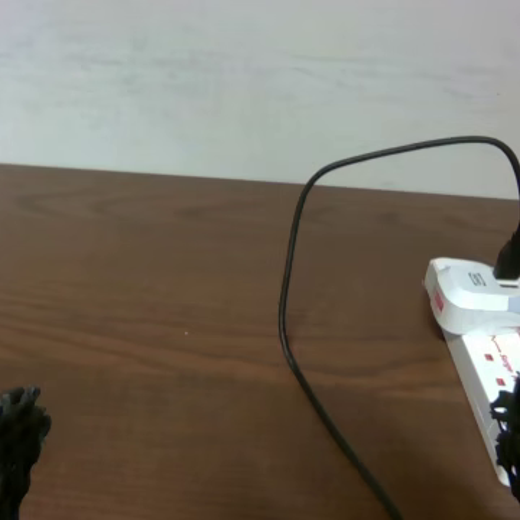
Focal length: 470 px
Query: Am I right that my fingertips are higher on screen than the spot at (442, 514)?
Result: yes
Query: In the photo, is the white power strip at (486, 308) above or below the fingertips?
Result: above
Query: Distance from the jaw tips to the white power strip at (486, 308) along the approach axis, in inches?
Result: 8.1
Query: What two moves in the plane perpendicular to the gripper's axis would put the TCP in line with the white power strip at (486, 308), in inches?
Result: right: 6.0; down: 3.7
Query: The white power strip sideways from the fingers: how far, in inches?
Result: right: 6.0
